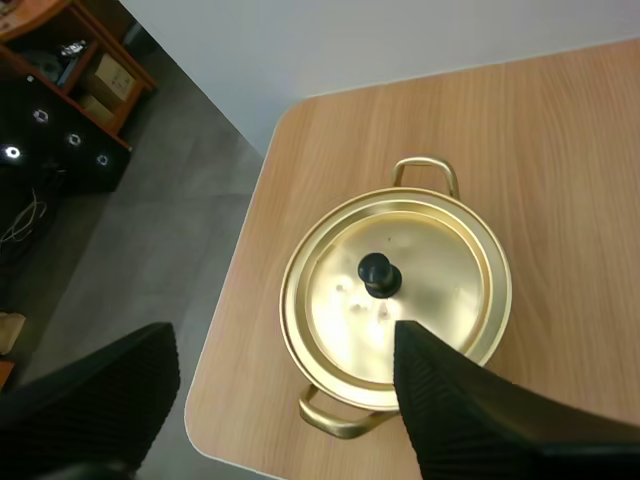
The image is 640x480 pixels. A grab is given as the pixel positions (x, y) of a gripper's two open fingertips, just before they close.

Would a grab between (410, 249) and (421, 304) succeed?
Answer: No

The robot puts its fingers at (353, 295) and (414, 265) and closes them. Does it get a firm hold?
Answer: Yes

